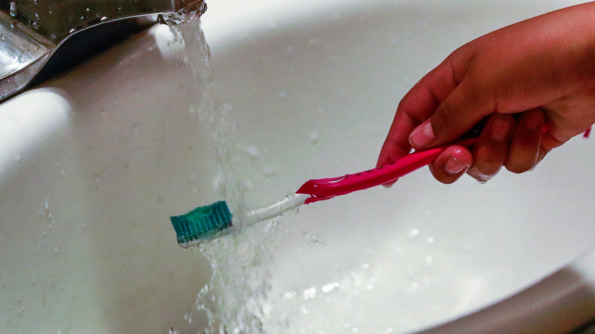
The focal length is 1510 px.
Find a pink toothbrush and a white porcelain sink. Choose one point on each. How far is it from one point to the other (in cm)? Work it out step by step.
Pink toothbrush: pixel (304, 195), depth: about 74.8 cm
White porcelain sink: pixel (123, 155), depth: about 76.8 cm
Difference across the image: about 9.4 cm
Depth difference = 76.8 - 74.8 = 2.0 cm
Distance = sqrt(difference across the image^2 + depth difference^2) = sqrt(9.4^2 + 2.0^2) = 9.6 cm
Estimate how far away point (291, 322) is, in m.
0.810
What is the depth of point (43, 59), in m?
0.733
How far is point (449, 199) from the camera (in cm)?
84.8
